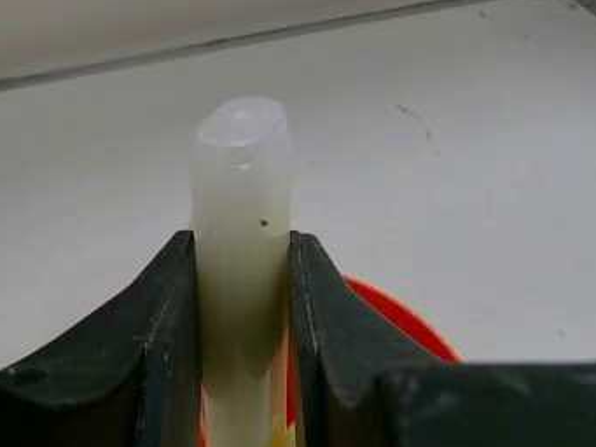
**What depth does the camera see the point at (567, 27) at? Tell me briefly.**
Around 63.8 centimeters.

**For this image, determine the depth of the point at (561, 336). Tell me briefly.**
Looks like 39.7 centimeters.

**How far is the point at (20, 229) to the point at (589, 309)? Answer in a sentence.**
It's about 34.2 centimeters.

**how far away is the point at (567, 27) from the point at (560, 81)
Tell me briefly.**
Just about 9.6 centimeters.

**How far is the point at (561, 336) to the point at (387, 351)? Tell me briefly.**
Straight line: 34.7 centimeters.

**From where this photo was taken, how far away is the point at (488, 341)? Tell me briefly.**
About 38.9 centimeters from the camera.

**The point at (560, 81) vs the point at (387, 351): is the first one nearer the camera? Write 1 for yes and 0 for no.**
0

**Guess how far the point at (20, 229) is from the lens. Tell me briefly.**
40.6 centimeters or so.

